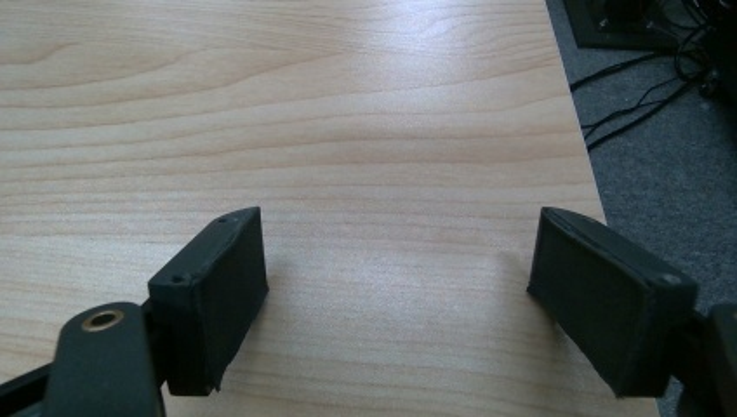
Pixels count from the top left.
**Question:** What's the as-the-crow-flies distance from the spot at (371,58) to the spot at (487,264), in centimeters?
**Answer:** about 9.2 centimeters

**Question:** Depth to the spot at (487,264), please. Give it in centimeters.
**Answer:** about 10.8 centimeters

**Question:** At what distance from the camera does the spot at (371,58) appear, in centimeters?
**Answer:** about 15.0 centimeters

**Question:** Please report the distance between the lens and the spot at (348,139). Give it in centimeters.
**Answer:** about 13.0 centimeters

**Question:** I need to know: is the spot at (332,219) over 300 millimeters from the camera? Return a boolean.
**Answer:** false

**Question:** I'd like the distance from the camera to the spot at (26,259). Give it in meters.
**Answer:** about 0.109 meters

